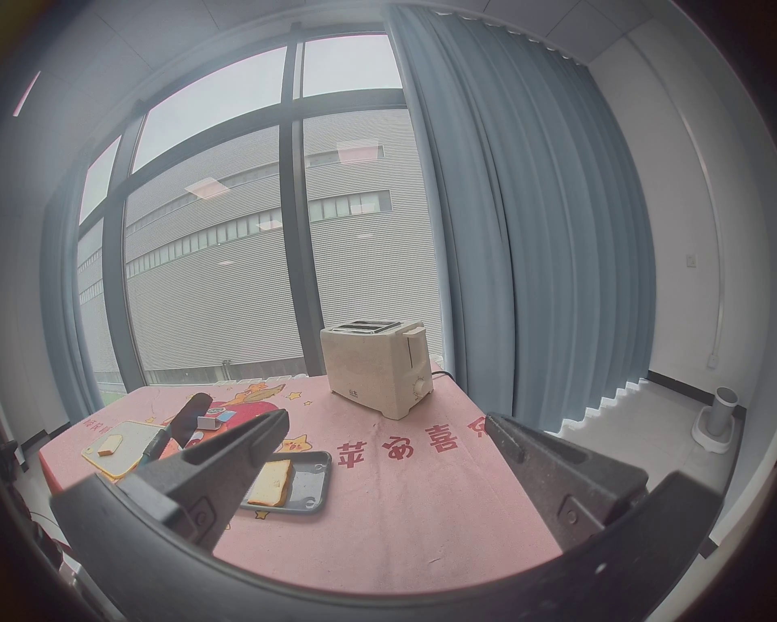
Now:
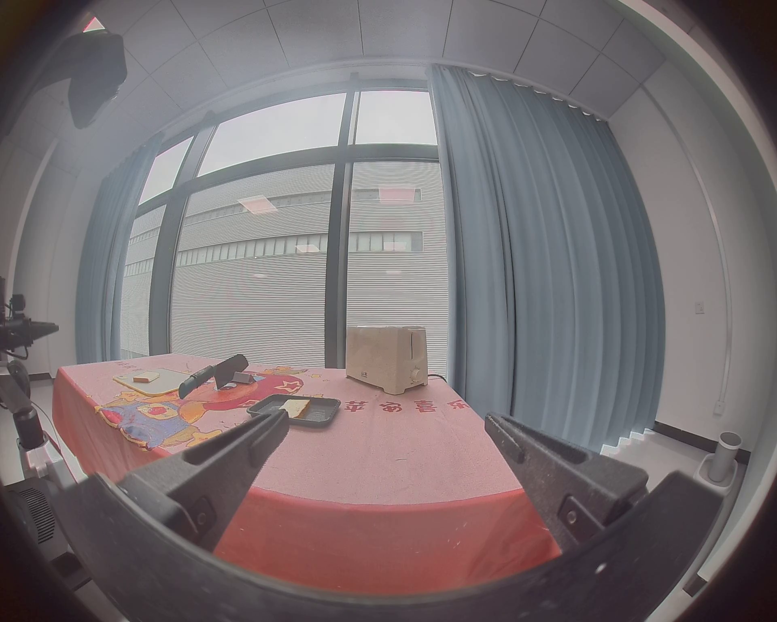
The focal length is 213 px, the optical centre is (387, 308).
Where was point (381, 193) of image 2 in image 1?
[340, 155]
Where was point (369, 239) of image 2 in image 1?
[334, 204]
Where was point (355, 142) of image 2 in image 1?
[301, 96]
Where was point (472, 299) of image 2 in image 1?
[466, 267]
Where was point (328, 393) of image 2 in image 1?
[314, 432]
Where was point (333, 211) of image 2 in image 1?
[284, 180]
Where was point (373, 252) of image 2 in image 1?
[340, 217]
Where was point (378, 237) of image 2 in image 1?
[344, 202]
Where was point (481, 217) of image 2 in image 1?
[468, 167]
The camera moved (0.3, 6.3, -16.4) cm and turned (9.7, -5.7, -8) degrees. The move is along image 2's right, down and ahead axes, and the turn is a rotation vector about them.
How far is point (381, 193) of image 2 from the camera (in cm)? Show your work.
In image 1: (340, 155)
Lens distortion: too large to triangulate
Estimated depth ~ 113.9 cm
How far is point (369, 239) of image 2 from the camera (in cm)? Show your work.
In image 1: (334, 204)
Lens distortion: small
Corrected for the turn = (334, 204) rotated by (-9.7, 5.7, 8) degrees = (370, 242)
Parallax in y = 242 - 239 = 3 px, too small to triangulate
Estimated depth ~ 112.5 cm
